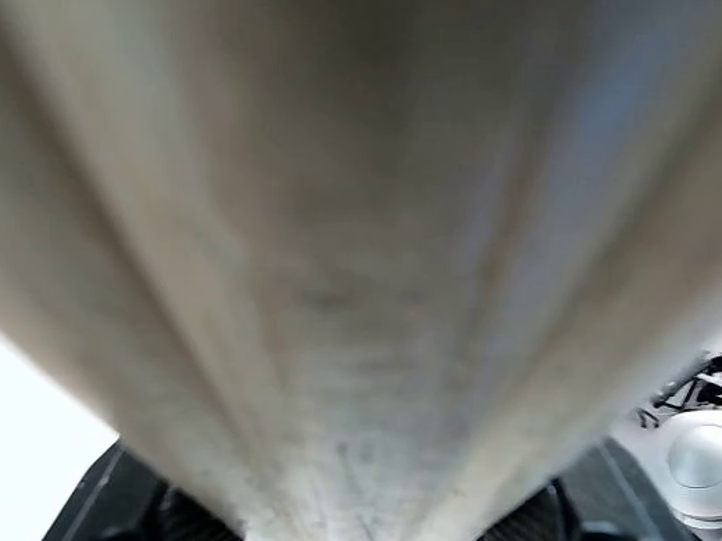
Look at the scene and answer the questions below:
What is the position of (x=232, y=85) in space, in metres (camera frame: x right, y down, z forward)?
(-0.011, -0.015, 0.036)

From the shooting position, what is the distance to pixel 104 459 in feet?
0.189

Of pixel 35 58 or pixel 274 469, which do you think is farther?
pixel 274 469

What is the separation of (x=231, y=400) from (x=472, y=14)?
4.6cm

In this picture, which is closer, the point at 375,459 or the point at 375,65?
the point at 375,65

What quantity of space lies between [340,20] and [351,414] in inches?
1.58

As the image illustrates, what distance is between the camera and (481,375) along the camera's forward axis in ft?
0.159

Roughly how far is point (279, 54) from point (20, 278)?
3.6 cm

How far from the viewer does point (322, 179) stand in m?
0.038

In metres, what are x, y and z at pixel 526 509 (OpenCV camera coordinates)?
(0.024, 0.035, 0.059)

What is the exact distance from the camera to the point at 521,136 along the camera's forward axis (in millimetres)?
38

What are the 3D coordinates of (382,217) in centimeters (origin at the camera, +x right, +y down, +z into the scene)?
(0.2, -0.5, 4.0)

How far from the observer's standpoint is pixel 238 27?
3.4cm

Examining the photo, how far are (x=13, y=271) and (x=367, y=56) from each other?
41 mm

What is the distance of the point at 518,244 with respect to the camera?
42mm

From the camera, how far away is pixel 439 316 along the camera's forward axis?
4.4cm

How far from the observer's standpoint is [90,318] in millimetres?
45

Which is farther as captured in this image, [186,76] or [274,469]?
[274,469]

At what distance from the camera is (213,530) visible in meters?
0.062

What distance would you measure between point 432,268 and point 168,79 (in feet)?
0.093
